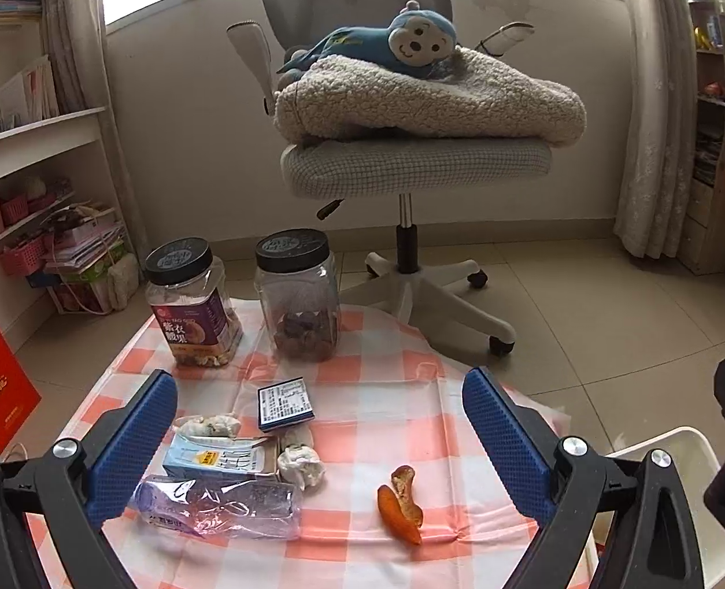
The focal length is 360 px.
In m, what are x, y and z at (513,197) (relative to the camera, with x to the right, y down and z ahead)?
(0.591, -0.363, 1.258)

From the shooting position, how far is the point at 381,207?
1297 mm

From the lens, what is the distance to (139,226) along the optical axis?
1.18 metres

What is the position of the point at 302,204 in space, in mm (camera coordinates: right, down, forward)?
(-218, -331, 1275)

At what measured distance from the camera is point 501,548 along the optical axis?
240 millimetres

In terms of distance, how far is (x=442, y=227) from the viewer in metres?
1.31

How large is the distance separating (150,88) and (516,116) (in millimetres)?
1251

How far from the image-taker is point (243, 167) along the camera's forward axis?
3.893 feet

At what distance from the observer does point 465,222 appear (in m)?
1.30

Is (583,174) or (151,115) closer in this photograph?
(151,115)

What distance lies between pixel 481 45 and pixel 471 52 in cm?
21.4

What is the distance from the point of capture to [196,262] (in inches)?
15.71

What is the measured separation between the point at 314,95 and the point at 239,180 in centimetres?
87.6

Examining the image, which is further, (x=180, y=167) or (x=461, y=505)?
(x=180, y=167)

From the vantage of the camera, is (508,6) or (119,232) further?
(119,232)

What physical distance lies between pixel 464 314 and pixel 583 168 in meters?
0.93

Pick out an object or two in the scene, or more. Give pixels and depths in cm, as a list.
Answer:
- small dark pack (284,402): 36.5 cm
- blue carton (221,460): 30.9 cm
- checked cloth (362,579): 23.1 cm
- crumpled plastic bottle (218,510): 25.1 cm

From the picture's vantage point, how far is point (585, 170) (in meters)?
1.18
